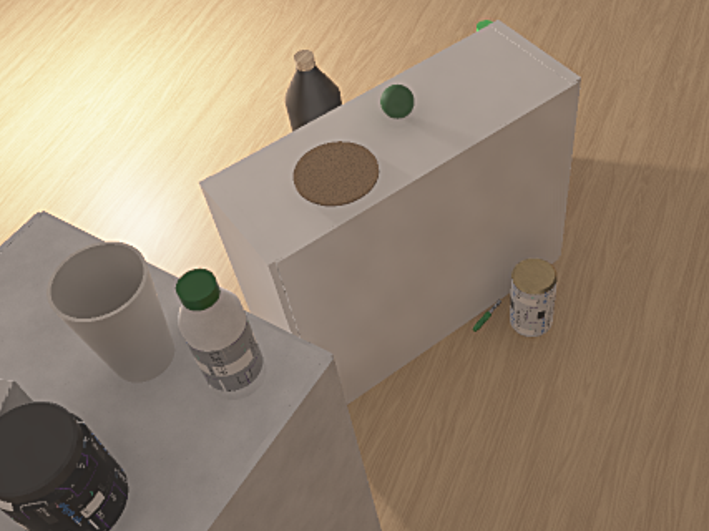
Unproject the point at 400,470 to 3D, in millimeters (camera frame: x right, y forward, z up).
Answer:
(67, 1170, -286)

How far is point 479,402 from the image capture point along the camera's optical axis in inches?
47.91

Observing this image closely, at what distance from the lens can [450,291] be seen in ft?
3.970

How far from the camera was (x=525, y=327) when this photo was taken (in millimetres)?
1250

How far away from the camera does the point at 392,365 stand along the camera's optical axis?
1.250 metres

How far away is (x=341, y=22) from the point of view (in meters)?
1.807

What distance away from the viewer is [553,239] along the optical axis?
4.265ft

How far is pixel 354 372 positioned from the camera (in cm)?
119.5

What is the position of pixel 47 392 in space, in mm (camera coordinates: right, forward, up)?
(-262, 744, -109)

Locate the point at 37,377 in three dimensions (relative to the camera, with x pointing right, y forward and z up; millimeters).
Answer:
(-275, 755, -98)

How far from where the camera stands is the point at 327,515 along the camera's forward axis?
0.866m

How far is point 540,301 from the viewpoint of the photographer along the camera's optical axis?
1.191 m
